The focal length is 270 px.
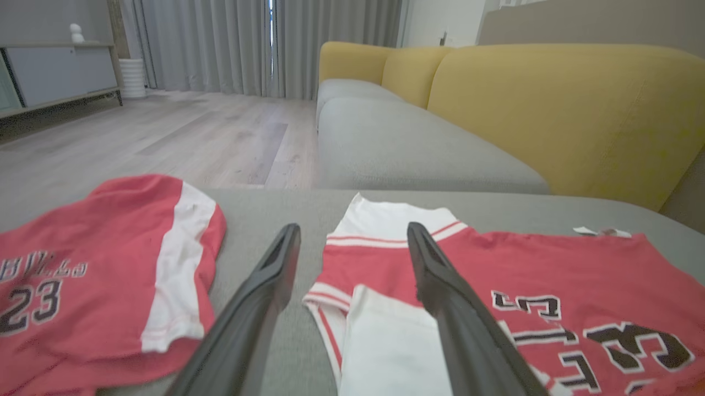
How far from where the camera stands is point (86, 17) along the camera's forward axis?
2.11 meters

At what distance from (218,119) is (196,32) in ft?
5.35

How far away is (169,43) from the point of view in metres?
2.95

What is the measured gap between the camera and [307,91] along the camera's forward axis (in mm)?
3395

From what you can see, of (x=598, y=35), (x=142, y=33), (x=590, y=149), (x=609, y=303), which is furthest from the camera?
(x=142, y=33)

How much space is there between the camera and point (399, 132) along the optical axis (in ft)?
2.62

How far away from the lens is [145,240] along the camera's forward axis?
238 millimetres

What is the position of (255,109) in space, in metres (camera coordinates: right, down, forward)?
(-0.947, -0.989, 2.622)

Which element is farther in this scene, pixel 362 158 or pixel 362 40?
pixel 362 40

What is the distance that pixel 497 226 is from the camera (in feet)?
1.12

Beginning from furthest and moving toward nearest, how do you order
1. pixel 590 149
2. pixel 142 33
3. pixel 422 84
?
1. pixel 142 33
2. pixel 422 84
3. pixel 590 149

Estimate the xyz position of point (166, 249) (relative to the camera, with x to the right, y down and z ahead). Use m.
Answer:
(-0.163, 0.035, 0.232)

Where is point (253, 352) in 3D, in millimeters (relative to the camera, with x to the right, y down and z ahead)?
(-23, 33, 62)

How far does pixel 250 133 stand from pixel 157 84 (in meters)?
2.23

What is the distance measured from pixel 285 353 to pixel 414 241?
0.440ft

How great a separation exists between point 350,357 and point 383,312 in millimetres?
39

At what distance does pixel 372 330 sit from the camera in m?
0.18

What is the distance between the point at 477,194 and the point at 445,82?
114.4 centimetres

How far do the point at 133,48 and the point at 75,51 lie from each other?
134.8 centimetres

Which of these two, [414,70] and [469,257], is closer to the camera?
[469,257]

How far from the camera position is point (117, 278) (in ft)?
0.63

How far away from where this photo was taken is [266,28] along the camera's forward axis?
302.2 centimetres

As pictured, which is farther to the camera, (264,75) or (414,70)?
(264,75)
